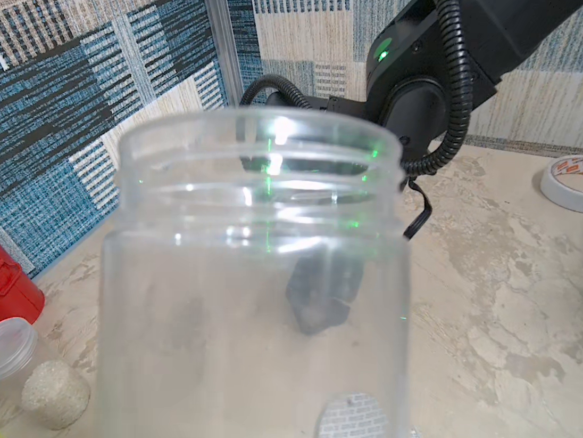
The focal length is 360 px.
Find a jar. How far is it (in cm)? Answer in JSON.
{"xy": [237, 324], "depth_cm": 5.9}
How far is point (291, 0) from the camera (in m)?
0.680
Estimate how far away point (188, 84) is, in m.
0.776
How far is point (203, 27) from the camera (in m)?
0.768
